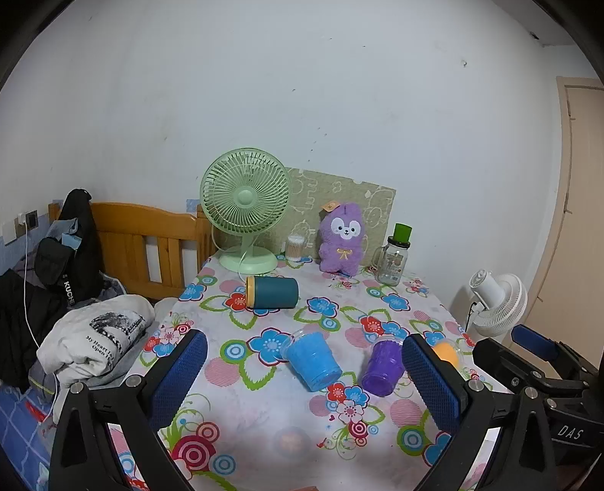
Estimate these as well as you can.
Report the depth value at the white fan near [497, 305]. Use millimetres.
657 millimetres
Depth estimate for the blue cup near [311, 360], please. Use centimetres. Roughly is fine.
30 centimetres
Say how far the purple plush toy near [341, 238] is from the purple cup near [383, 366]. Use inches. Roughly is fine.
17 inches
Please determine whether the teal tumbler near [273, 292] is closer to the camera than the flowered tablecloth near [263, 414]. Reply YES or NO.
NO
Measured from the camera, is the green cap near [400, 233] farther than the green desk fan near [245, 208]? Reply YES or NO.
YES
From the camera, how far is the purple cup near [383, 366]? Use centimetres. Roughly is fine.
29 centimetres
